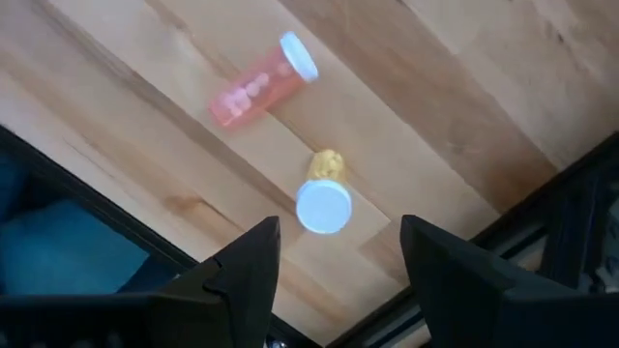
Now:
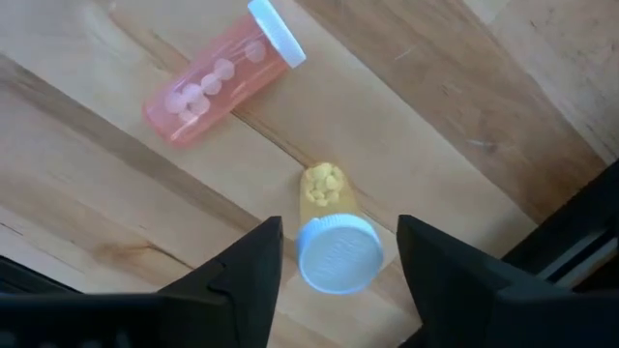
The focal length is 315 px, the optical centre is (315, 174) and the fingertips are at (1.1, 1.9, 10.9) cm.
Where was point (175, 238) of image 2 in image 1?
[219, 197]
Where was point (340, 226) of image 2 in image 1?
[324, 185]
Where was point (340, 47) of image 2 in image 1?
[346, 69]
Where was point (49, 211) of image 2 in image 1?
[139, 169]
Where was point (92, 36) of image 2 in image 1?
[179, 53]
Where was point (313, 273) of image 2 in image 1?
[305, 215]
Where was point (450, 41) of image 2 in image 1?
[428, 67]
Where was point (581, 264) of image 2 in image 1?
[529, 249]
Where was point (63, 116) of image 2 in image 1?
[155, 104]
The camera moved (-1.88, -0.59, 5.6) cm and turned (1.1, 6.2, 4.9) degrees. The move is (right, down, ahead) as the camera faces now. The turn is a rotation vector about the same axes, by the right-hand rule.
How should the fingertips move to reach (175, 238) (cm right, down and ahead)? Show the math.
In image 1: (219, 197)
Lens distortion: small
Corrected for the turn = (219, 197) rotated by (-1.1, -6.2, -4.9) degrees = (183, 214)
Shift in y = 214 − 238 = -24 px
Pixels from centre = 214 − 174 = 40 px
Depth = (focal length × move down − pixels from centre × move ahead) ÷ shift = (315 × (-0.59) − 40 × 5.6) ÷ (-24) = (-185.85 − 224) ÷ (-24) = -409.85 ÷ (-24) = 17.1 cm
Right of the camera = (x − centre x) × depth ÷ focal length = (175 − 315) × 17.1 ÷ 315 = -7.6 cm
Down from the camera = (y − centre y) × depth ÷ focal length = (238 − 174) × 17.1 ÷ 315 = 3.5 cm
Offset = (right, down, depth) − fingertips = (-7.6, 3.5, 17.1) − (1.1, 1.9, 10.9) = (-8.7, 1.6, 6.2) cm
Between the fingers? no
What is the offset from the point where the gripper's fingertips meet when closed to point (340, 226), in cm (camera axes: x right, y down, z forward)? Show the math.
In image 1: (324, 185)
Lens distortion: small
Corrected for the turn = (324, 185) rotated by (-1.1, -6.2, -4.9) degrees = (291, 192)
Shift in x = 291 − 340 = -49 px
Pixels from centre = 291 − 315 = -24 px
Depth = (focal length × move right − pixels from centre × move ahead) ÷ shift = (315 × (-1.88) − (-24) × 5.6) ÷ (-49) = (-592.2 − (-134.4)) ÷ (-49) = -457.8 ÷ (-49) = 9.3 cm
Right of the camera = (x − centre x) × depth ÷ focal length = (340 − 315) × 9.3 ÷ 315 = 0.7 cm
Down from the camera = (y − centre y) × depth ÷ focal length = (226 − 174) × 9.3 ÷ 315 = 1.5 cm
Offset = (right, down, depth) − fingertips = (0.7, 1.5, 9.3) − (1.1, 1.9, 10.9) = (-0.4, -0.4, -1.6) cm
Between the fingers? yes
